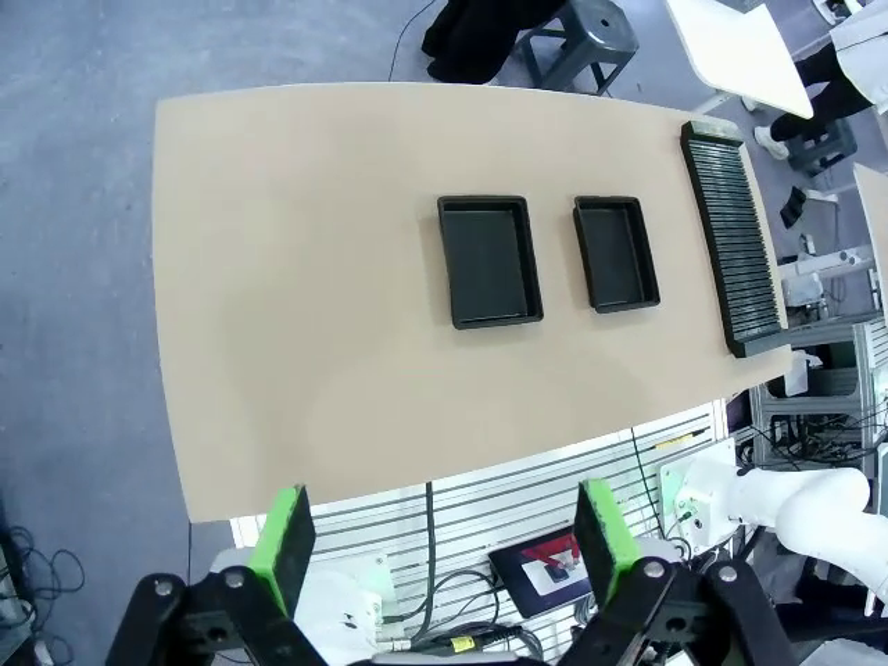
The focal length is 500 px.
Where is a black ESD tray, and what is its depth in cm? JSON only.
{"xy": [486, 229], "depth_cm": 72.9}
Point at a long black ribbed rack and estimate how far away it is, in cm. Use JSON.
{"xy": [711, 146], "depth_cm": 88.7}
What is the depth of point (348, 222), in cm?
66.6
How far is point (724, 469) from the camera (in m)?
0.896
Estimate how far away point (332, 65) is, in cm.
156.8
